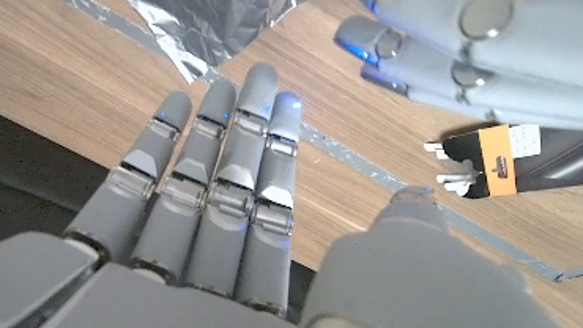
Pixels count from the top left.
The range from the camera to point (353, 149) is 380 mm.
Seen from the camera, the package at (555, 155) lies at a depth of 326 mm.
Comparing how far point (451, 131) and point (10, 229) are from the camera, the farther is point (10, 229).
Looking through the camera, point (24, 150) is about 448 mm away.
